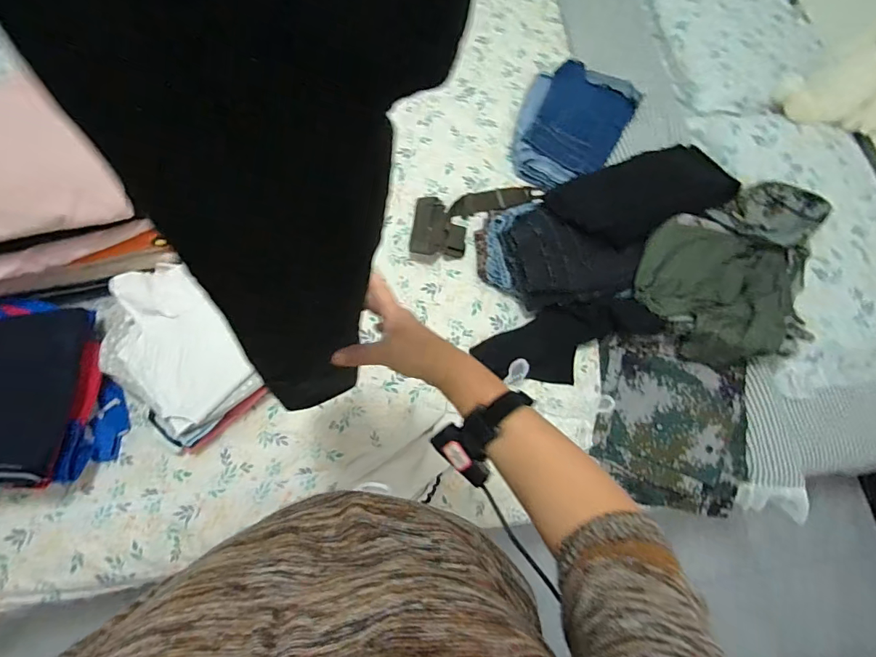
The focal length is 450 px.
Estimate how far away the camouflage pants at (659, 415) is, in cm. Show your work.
Edge pixels: (664, 336), (664, 506)
Real span ≈ 35.5 cm
Apparent span = 506 − 336 = 170 px
Depth = focal length × real span / apparent span = 450 × 35.5 / 170 = 94.0 cm
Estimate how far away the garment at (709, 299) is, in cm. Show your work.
Edge pixels: (634, 288), (799, 288)
Real span ≈ 35.3 cm
Apparent span = 799 − 634 = 165 px
Depth = focal length × real span / apparent span = 450 × 35.3 / 165 = 96.3 cm
